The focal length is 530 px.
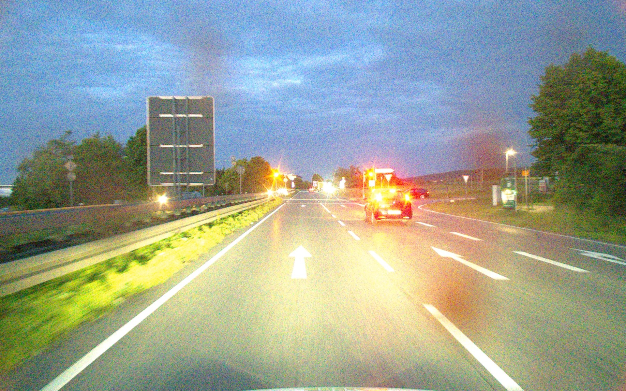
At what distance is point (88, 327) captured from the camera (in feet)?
18.5

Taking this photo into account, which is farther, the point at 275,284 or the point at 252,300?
the point at 275,284

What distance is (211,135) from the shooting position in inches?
805

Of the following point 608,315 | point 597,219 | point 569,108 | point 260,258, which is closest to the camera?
point 608,315

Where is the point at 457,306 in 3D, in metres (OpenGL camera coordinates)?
(1.83, -1.43, -6.92)

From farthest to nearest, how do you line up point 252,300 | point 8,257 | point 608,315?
point 252,300, point 608,315, point 8,257

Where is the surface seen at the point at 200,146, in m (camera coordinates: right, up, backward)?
(-4.54, 1.68, -20.36)

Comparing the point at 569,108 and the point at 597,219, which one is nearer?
the point at 597,219

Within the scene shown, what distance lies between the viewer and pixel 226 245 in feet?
45.2

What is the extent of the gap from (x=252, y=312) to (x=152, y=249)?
4535 millimetres

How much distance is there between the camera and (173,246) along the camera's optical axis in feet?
34.1

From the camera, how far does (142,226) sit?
35.8ft

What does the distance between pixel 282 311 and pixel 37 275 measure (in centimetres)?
277

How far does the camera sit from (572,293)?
25.4 feet

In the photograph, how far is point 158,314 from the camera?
247 inches

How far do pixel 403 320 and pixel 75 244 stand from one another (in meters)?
4.86

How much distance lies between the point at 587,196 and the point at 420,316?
22.3 m

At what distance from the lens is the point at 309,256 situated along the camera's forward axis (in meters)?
11.6

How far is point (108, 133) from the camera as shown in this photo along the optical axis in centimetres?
4936

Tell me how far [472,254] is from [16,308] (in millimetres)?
9680

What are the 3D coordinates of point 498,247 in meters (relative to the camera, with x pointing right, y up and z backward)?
(4.65, -1.36, -13.57)

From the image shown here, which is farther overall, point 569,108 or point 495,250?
point 569,108

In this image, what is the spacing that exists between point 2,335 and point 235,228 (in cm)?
1328
